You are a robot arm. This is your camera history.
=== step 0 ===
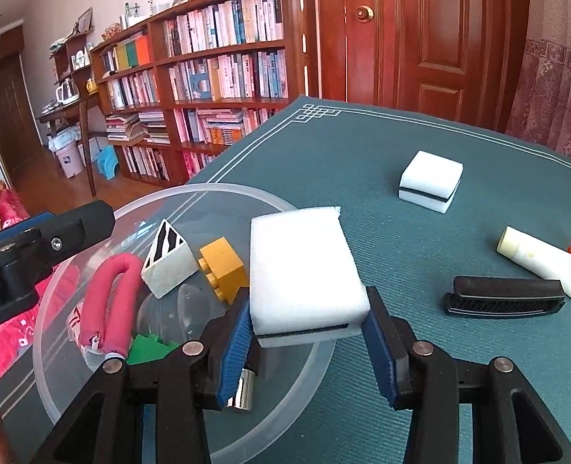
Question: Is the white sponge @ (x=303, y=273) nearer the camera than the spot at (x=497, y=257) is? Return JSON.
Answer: {"estimate": true}

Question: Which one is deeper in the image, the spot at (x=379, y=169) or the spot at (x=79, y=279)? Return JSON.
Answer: {"estimate": "spot at (x=379, y=169)"}

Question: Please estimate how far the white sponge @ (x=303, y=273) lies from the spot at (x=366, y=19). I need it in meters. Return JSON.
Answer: {"estimate_m": 1.099}

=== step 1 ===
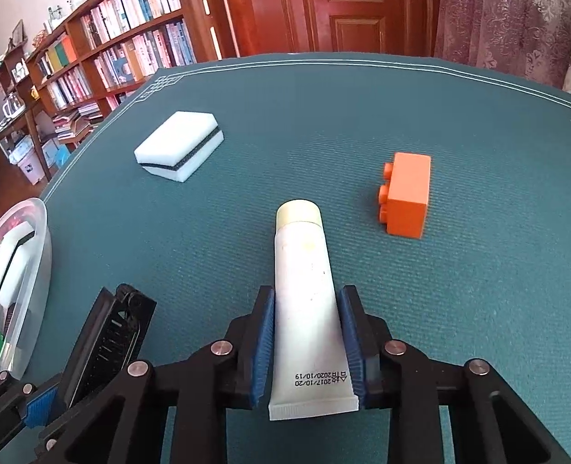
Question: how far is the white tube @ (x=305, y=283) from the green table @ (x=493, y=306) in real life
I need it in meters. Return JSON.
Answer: {"estimate_m": 0.094}

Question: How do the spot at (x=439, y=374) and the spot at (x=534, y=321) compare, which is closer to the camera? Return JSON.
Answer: {"estimate": "spot at (x=439, y=374)"}

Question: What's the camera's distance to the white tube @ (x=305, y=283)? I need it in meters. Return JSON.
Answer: {"estimate_m": 0.114}

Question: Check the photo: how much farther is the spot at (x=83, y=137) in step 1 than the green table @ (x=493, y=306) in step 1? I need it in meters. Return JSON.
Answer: {"estimate_m": 1.357}

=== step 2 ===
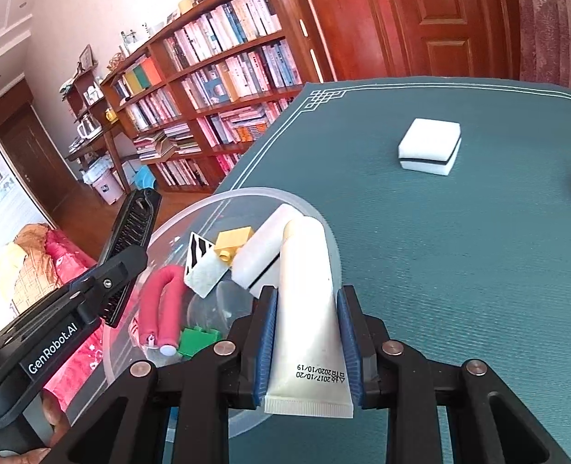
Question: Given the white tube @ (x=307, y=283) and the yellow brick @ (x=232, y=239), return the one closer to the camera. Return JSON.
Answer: {"estimate": "white tube"}

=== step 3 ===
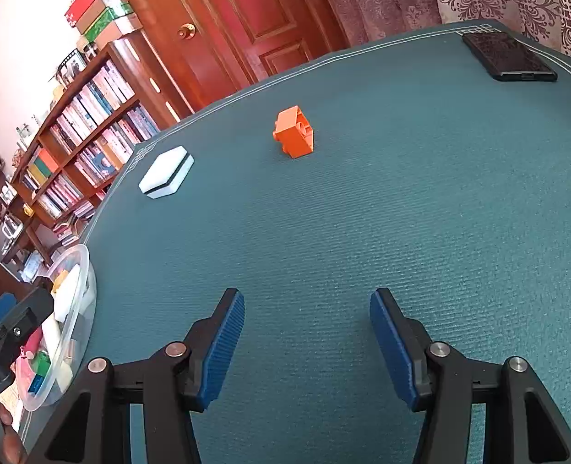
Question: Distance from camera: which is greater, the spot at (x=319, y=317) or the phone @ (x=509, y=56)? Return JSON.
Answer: {"estimate": "phone @ (x=509, y=56)"}

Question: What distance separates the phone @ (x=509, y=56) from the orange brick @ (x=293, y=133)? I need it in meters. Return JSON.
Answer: {"estimate_m": 0.258}

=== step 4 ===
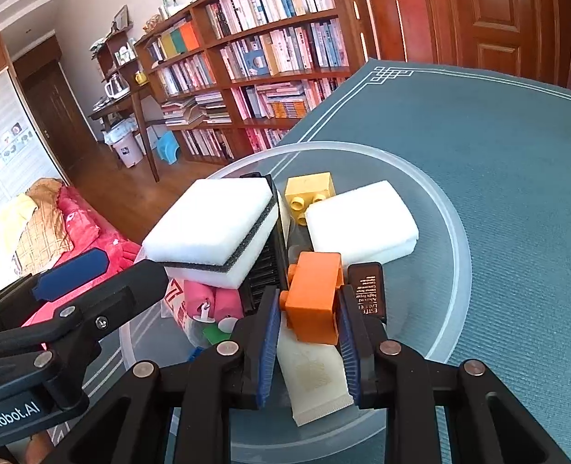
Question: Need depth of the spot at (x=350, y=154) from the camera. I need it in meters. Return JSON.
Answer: {"estimate_m": 0.201}

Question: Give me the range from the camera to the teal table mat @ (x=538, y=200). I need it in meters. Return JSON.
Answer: {"estimate_m": 0.149}

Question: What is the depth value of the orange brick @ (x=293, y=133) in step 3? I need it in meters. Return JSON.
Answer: {"estimate_m": 0.214}

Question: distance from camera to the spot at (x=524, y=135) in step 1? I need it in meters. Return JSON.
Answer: {"estimate_m": 0.170}

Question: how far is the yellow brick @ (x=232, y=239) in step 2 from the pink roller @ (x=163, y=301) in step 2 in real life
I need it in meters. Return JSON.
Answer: {"estimate_m": 0.076}

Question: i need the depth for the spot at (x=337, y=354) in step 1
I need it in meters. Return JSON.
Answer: {"estimate_m": 0.094}

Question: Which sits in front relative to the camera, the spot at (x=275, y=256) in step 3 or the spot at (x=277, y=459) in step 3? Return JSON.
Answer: {"estimate": "spot at (x=277, y=459) in step 3"}

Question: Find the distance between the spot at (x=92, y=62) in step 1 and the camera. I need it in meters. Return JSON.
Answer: {"estimate_m": 1.016}

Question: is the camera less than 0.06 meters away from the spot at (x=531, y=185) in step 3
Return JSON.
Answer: {"estimate": false}

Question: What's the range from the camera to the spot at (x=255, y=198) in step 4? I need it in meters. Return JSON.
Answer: {"estimate_m": 0.132}

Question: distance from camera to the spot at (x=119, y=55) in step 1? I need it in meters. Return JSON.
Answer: {"estimate_m": 0.969}

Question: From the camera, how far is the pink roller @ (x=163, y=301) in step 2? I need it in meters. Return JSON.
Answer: {"estimate_m": 0.201}

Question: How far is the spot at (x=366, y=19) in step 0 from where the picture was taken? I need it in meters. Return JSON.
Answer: {"estimate_m": 0.799}

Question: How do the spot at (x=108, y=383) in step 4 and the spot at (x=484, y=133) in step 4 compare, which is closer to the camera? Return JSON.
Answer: {"estimate": "spot at (x=108, y=383) in step 4"}

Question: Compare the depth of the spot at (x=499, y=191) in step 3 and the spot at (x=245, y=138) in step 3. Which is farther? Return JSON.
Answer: {"estimate": "spot at (x=245, y=138) in step 3"}

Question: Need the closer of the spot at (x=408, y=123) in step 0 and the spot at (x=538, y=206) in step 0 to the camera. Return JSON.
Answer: {"estimate": "spot at (x=538, y=206) in step 0"}

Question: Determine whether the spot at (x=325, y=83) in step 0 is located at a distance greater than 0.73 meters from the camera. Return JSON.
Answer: {"estimate": true}

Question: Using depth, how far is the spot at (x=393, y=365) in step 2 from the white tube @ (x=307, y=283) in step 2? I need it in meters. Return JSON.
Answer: {"estimate_m": 0.053}

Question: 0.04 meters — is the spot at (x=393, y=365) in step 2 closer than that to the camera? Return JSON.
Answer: {"estimate": false}

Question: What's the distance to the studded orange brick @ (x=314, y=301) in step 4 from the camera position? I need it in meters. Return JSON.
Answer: {"estimate_m": 0.107}

